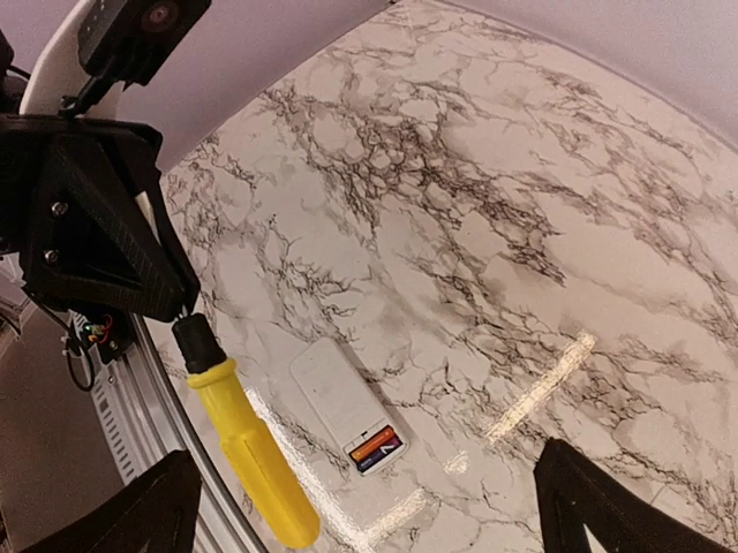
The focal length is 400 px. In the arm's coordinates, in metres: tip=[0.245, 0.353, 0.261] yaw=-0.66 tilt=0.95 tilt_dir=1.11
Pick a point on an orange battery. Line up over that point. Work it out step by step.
Orange battery: pixel (367, 448)
Spot straight below the gripper: (442, 459)
Gap right in the image ≈ -0.064 m
Gap up in the image ≈ 0.012 m
Image right, in the arm's axes = (cos(yaw), sin(yaw)) = (cos(-0.66), sin(-0.66)) = (0.790, -0.613)
Image up, in the arm's axes = (-sin(yaw), cos(yaw)) = (0.613, 0.790)
Move = gap right × image right + gap up × image up = -0.064 × (0.790, -0.613) + 0.012 × (0.613, 0.790) = (-0.043, 0.049) m
Goal = tip + move = (0.245, 0.353) + (-0.043, 0.049) = (0.202, 0.402) m
Length of the move = √((-0.043)² + 0.049²) = 0.065 m
Lined up already (within 0.02 m)? 0.065 ≥ 0.02, so no
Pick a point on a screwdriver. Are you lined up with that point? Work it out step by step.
Screwdriver: pixel (270, 483)
Spot straight below the gripper: (442, 459)
Gap right in the image ≈ -0.042 m
Gap up in the image ≈ -0.006 m
Image right, in the arm's axes = (cos(yaw), sin(yaw)) = (cos(-0.66), sin(-0.66)) = (0.790, -0.613)
Image up, in the arm's axes = (-sin(yaw), cos(yaw)) = (0.613, 0.790)
Move = gap right × image right + gap up × image up = -0.042 × (0.790, -0.613) + (-0.006) × (0.613, 0.790) = (-0.037, 0.021) m
Goal = tip + move = (0.245, 0.353) + (-0.037, 0.021) = (0.208, 0.374) m
Length of the move = √((-0.037)² + 0.021²) = 0.043 m
Lined up (within 0.02 m)? 0.043 ≥ 0.02, so no
